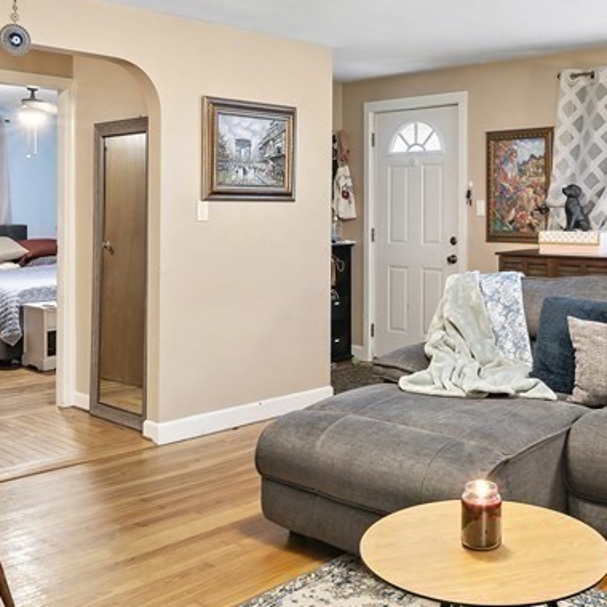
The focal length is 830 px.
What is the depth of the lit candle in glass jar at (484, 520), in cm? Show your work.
Edge pixels: (481, 478), (481, 552)
Real size: about 17.6 cm
Size in pixels = 552 - 478 = 74 px
Distance from the camera = focal length * real size / size in pixels = 830 * 17.6 / 74 = 197.4 cm
